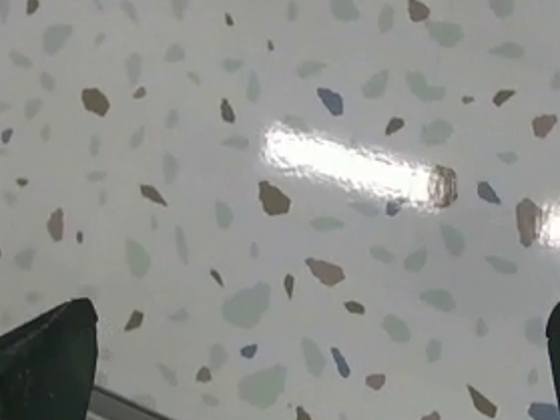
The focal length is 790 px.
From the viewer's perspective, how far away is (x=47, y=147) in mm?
454

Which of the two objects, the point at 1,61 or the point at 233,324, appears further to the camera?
the point at 1,61

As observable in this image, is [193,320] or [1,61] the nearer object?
[193,320]

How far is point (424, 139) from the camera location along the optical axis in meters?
0.346

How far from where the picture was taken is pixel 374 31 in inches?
13.63

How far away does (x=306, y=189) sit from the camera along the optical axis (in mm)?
380

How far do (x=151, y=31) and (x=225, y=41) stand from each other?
0.144 feet

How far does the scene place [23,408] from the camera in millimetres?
114

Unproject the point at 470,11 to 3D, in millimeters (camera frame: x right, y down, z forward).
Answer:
(79, -82, 324)

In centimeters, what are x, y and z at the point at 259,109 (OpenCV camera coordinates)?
(-0.9, -4.8, 38.3)

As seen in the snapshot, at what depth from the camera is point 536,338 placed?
0.340m

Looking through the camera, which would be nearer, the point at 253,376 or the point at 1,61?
the point at 253,376

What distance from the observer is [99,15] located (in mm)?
417

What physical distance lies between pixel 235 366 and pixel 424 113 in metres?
0.172

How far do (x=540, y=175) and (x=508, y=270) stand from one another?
4.4 cm

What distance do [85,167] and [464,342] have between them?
22.6cm

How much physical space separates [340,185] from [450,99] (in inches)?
2.64

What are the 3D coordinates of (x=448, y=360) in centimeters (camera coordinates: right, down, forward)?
(7.9, 7.0, 36.2)

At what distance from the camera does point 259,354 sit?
414 mm

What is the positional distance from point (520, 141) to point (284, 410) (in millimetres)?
188

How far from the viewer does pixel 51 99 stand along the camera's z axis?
0.445 m
